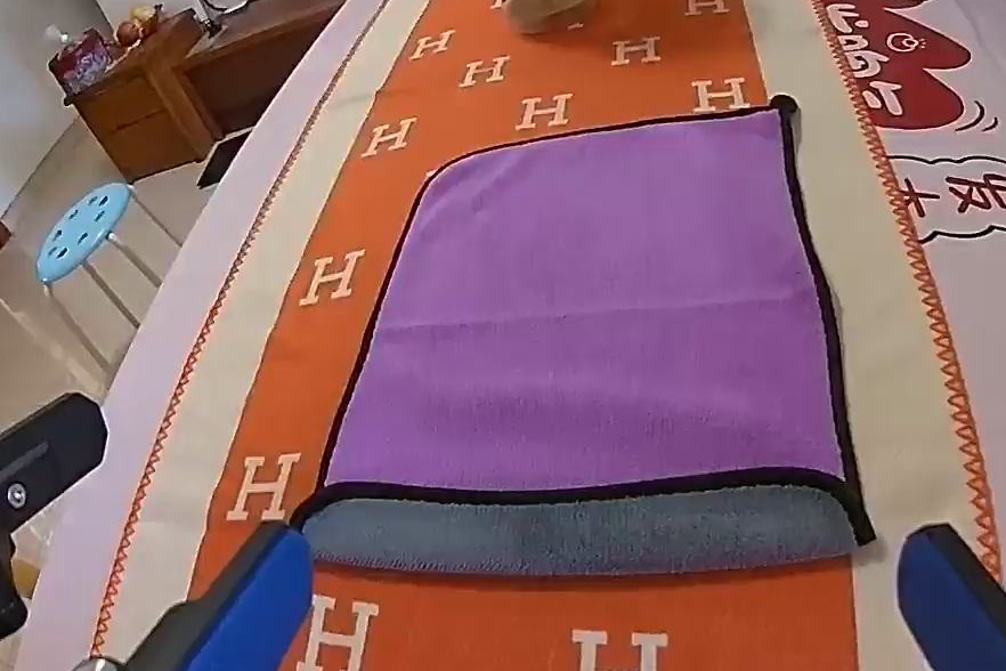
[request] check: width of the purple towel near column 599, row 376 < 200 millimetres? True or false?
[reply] false
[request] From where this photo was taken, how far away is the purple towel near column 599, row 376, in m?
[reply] That's 0.387 metres.
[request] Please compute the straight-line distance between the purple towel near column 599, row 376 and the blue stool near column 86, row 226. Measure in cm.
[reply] I get 150.9 centimetres.
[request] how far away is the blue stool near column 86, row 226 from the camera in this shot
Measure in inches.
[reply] 50.2 inches or so.
